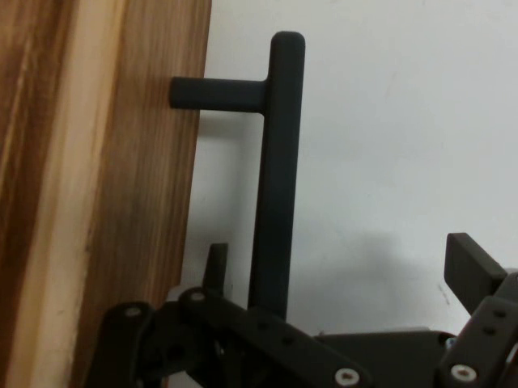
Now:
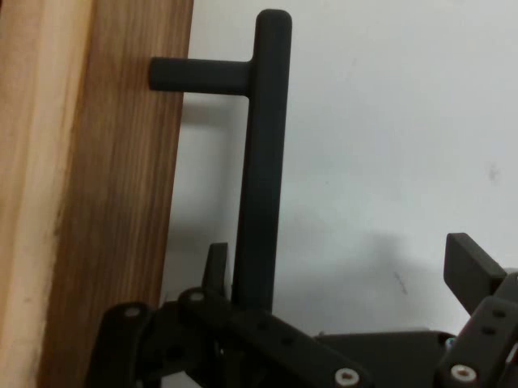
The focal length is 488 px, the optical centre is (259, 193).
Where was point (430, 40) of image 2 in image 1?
[472, 59]
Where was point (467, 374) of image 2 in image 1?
on the gripper
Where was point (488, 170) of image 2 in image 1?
out of view
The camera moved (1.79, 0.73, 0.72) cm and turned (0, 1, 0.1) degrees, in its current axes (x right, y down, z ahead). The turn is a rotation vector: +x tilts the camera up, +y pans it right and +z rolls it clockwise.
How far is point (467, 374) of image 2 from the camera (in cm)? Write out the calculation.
In image 1: it moves with the camera, so can't triangulate
Estimated depth: about 9.3 cm
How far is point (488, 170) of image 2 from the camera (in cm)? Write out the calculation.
In image 1: out of view, so can't triangulate
Estimated depth: about 22.8 cm
